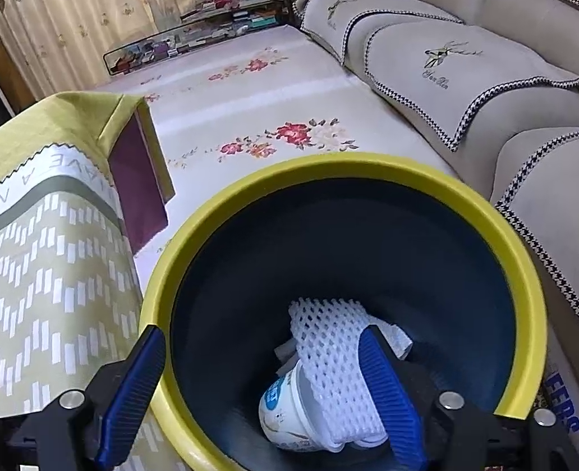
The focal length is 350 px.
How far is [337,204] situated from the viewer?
265 mm

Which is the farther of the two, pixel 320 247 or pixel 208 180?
pixel 208 180

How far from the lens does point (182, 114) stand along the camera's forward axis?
1.373 meters

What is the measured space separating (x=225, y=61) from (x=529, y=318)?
192.3cm

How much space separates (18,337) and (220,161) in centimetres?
100.5

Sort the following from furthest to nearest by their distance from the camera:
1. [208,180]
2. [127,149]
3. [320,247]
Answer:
[208,180]
[127,149]
[320,247]

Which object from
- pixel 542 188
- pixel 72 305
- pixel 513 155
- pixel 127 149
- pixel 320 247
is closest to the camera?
pixel 72 305

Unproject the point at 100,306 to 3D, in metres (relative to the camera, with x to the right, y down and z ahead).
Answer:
(-0.102, 0.038, 0.165)

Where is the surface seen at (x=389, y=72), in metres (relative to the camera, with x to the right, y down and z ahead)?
(0.333, -0.533, 1.010)

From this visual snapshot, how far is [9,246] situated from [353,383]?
0.291 m

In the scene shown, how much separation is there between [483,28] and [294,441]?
148.7cm

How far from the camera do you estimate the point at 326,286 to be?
1.030 feet

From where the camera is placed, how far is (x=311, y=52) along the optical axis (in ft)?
5.319

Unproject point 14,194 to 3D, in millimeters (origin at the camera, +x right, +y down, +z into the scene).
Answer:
(-223, -36, 216)

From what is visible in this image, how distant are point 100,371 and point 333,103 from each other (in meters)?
1.293

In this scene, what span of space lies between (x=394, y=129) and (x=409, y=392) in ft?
3.655

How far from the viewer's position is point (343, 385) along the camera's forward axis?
27.3cm

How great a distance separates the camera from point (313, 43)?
1.712 metres

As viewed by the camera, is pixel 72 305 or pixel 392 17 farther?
pixel 392 17

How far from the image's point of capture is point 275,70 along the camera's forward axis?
1.516m

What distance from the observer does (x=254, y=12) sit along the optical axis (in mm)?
2014

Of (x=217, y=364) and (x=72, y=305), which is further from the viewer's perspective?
(x=217, y=364)

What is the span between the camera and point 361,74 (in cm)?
124.2
